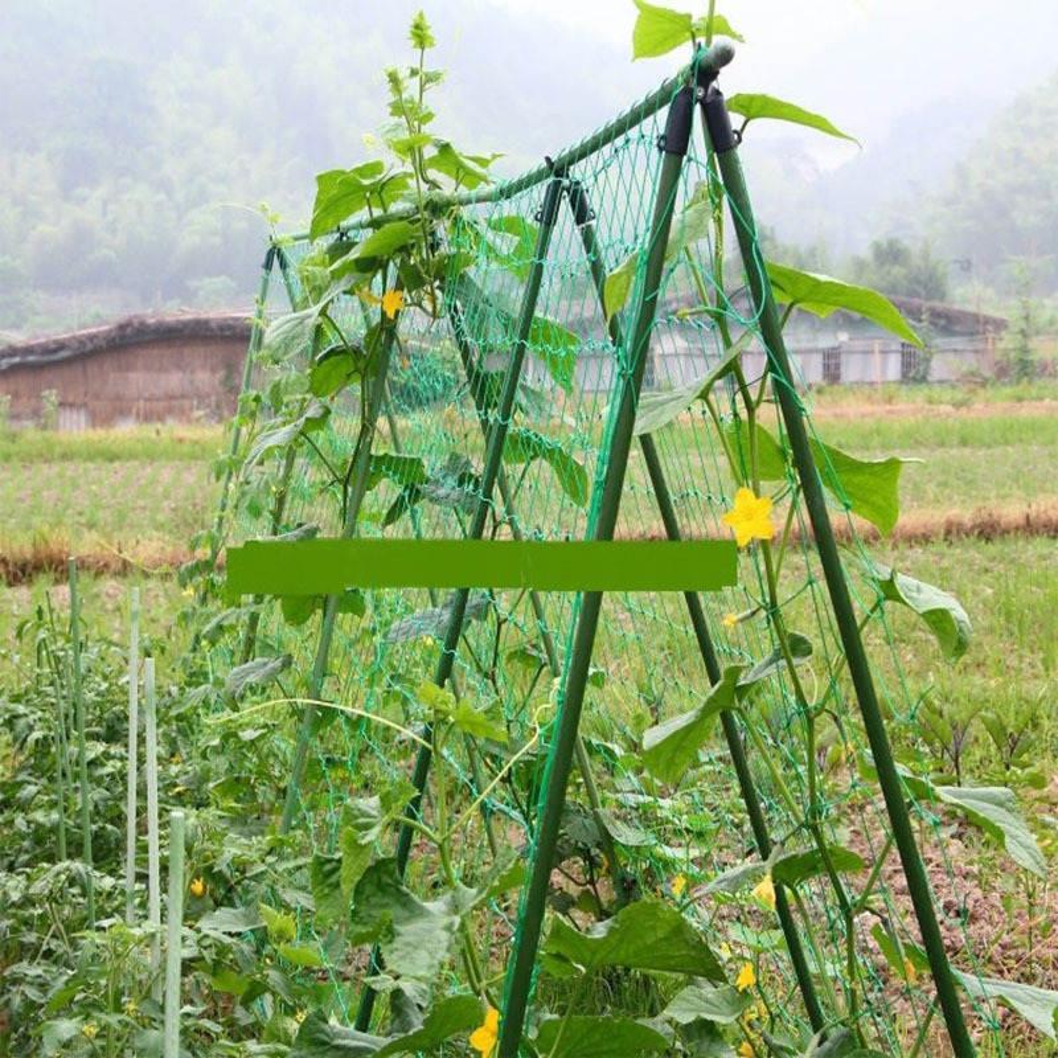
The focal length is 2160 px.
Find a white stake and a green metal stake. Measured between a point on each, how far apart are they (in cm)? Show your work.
White stake: at (132, 762), depth ≈ 389.8 cm
Green metal stake: at (475, 523), depth ≈ 415.1 cm
Difference across the image ≈ 74.8 cm
Depth difference = 415.1 − 389.8 = 25.3 cm
Straight-line distance = √(difference across the image² + depth difference²) = √(74.8² + 25.3²) = 79.0 cm
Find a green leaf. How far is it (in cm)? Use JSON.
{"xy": [636, 942], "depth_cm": 327.9}
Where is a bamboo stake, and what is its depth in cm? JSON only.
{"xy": [80, 738], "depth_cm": 402.7}
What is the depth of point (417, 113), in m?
4.615
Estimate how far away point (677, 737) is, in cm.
327.2
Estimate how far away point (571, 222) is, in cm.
410.6
